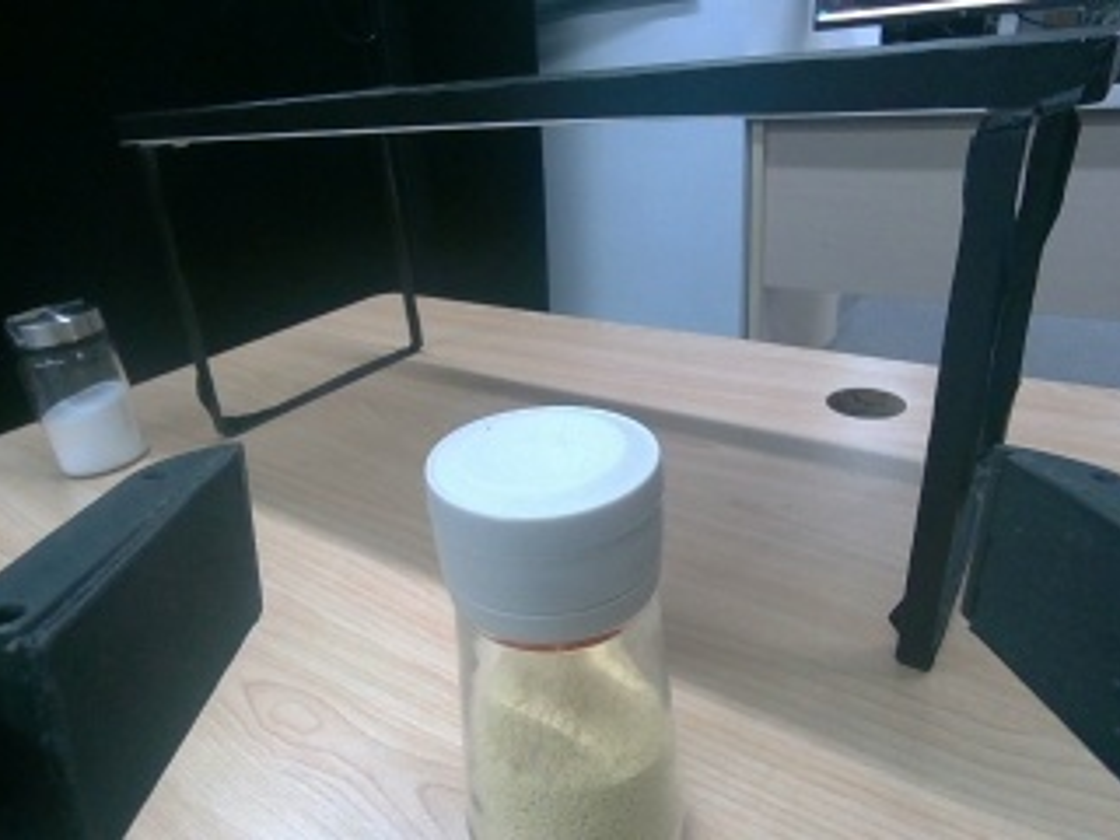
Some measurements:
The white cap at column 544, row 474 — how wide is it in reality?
6.1 centimetres wide.

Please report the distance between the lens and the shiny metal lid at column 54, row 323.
That's 58.3 centimetres.

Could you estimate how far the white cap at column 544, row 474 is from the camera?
The white cap at column 544, row 474 sits about 20.7 centimetres away.

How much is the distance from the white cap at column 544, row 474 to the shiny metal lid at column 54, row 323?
Roughly 53.9 centimetres in a straight line.

